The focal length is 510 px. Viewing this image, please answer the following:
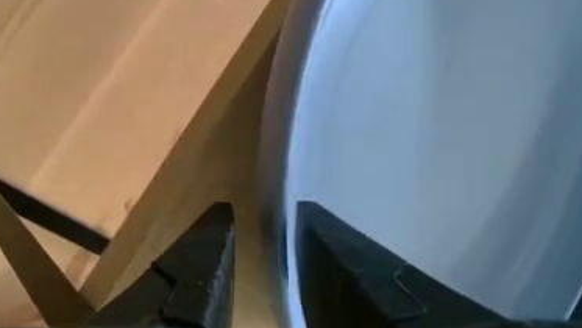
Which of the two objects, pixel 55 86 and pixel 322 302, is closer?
pixel 322 302

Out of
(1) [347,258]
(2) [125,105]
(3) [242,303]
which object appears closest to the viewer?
(1) [347,258]

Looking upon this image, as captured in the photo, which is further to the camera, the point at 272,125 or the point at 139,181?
the point at 139,181

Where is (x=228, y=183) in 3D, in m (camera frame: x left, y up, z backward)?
(0.016, -0.005, -0.127)

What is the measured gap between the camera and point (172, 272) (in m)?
0.07

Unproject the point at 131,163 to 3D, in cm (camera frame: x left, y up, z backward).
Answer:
(8.8, 0.0, -27.1)

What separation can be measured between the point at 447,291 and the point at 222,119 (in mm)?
70

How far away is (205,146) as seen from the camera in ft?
0.40

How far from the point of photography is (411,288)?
2.84 inches

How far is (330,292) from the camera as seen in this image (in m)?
0.09

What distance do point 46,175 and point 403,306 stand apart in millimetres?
220

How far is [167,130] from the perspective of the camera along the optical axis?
0.28 metres

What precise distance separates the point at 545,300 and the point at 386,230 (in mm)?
83

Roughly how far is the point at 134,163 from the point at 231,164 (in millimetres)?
163

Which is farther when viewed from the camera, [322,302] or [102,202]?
[102,202]

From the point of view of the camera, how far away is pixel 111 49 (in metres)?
0.25

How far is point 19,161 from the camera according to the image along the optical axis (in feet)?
0.75

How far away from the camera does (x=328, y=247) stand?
0.283 feet

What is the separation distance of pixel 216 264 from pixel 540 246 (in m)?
0.19

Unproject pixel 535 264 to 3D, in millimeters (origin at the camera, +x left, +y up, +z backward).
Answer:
(-97, -40, -220)

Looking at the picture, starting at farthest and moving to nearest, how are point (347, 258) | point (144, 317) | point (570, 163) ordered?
1. point (570, 163)
2. point (347, 258)
3. point (144, 317)

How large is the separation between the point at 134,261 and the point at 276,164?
0.134 feet

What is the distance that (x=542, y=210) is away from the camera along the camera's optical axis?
22.2cm
